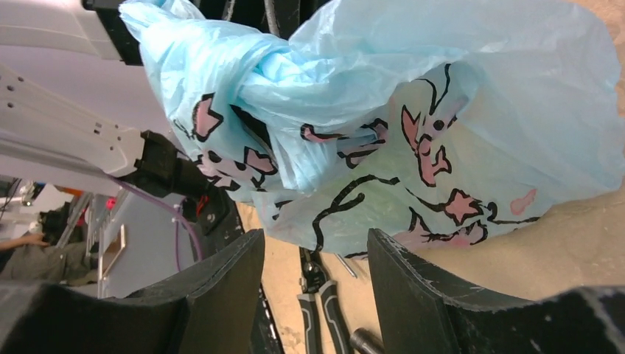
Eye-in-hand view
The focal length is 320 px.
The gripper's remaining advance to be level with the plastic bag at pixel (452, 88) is 5.0 cm.
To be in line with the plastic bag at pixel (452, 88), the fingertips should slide 6.4 cm right.
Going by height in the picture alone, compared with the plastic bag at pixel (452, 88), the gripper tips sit lower.
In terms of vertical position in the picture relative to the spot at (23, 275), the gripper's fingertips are further up.
